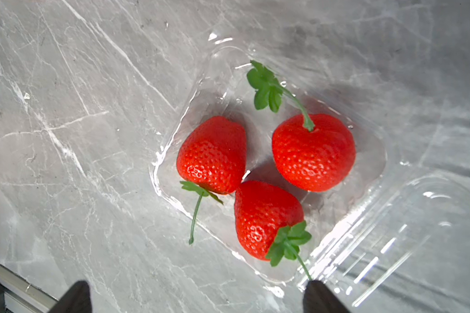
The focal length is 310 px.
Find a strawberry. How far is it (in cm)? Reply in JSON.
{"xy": [211, 159], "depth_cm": 17.0}
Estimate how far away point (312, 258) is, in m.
0.189
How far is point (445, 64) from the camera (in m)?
0.143
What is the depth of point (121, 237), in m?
0.258
